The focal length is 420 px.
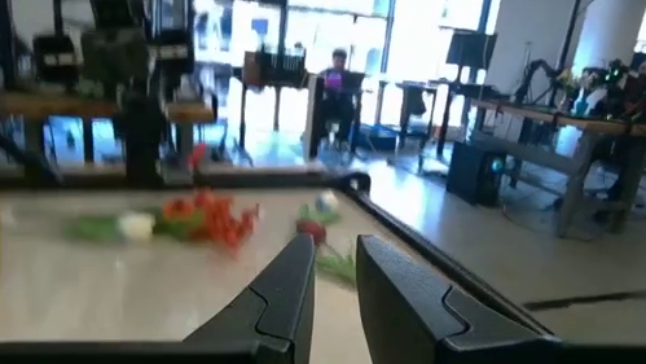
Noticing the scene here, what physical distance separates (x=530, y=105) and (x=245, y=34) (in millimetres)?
2977

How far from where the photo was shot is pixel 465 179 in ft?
12.666

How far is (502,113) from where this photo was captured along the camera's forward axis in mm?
3818

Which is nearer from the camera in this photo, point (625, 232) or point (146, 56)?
point (146, 56)

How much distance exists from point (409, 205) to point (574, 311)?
156.7cm

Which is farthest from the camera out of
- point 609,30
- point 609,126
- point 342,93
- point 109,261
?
point 342,93

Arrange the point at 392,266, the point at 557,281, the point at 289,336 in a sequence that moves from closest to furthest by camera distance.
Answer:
the point at 289,336 → the point at 392,266 → the point at 557,281

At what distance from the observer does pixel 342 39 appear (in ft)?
16.152

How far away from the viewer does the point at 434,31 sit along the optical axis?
16.745 feet

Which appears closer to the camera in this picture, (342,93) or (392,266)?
(392,266)

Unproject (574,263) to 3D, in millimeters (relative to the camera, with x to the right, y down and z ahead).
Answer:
(1586, 516, 2720)

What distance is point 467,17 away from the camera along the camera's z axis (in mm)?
5124

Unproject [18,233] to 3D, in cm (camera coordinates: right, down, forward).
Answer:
(-35.6, 6.1, 47.6)

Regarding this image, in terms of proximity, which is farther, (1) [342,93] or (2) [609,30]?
(1) [342,93]

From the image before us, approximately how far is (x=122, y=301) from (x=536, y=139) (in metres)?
4.095

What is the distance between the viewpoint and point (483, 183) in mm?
3724

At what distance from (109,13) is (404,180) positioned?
3.927m

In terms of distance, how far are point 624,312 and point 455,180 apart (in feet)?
6.424

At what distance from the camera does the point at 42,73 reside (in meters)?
0.500

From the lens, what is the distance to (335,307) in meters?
0.413

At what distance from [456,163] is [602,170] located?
3.752ft

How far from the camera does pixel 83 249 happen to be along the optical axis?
1.516ft

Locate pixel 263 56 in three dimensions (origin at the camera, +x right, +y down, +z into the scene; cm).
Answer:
(-65.6, -137.4, 461.1)
